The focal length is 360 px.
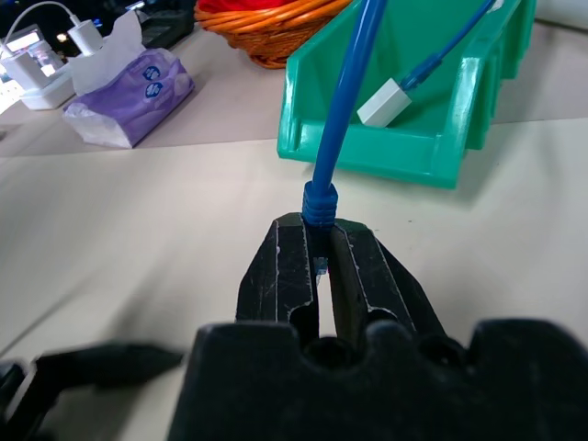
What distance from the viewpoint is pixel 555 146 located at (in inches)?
8.50

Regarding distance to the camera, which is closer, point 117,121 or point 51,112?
point 117,121

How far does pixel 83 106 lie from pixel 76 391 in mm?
269

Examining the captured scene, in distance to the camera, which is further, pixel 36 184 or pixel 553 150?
pixel 36 184

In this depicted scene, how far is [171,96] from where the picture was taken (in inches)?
15.11

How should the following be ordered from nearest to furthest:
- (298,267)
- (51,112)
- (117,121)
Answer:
1. (298,267)
2. (117,121)
3. (51,112)

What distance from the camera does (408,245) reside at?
201mm

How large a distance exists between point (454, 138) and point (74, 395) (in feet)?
0.780

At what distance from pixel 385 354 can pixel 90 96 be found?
1.264ft

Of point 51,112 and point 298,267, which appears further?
point 51,112

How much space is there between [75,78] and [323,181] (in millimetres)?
340

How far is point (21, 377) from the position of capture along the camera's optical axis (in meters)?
0.166

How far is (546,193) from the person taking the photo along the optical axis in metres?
0.195

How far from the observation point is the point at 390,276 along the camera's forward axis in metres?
0.073

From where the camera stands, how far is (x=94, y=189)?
1.081ft

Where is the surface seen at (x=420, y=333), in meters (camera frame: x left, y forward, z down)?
(-0.024, 0.065, 0.020)

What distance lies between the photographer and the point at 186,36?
600mm

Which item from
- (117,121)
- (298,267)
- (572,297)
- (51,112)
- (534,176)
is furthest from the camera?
(51,112)

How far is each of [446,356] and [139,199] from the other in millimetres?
282

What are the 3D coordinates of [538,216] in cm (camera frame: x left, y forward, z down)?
(-13.0, 18.7, -0.2)

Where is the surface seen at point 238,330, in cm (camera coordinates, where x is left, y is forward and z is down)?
(0.8, 6.1, 1.8)

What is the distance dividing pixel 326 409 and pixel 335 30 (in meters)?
0.236

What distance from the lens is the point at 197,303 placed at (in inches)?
8.46
